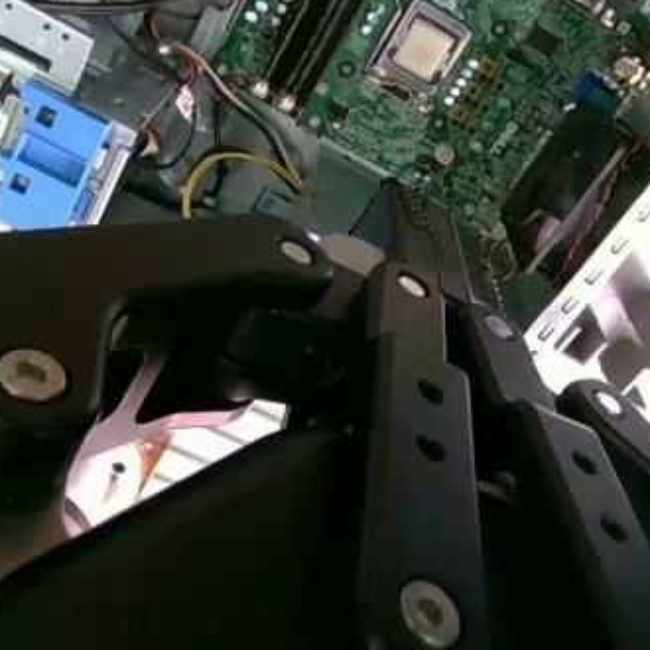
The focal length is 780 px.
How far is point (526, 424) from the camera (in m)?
0.10
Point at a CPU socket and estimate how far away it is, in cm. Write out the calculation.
Location: (420, 50)
Endpoints: (394, 93), (442, 12)
Apparent size = √((442 - 394)² + (93 - 12)²) = 94 px
Physical size ≈ 6.2 cm
Depth = focal length · physical size / apparent size = 780 · 6.2 / 94 = 51.4 cm
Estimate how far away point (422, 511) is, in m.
0.07
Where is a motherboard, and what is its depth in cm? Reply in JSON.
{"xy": [463, 0], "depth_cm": 51.1}
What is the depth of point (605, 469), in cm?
9.4
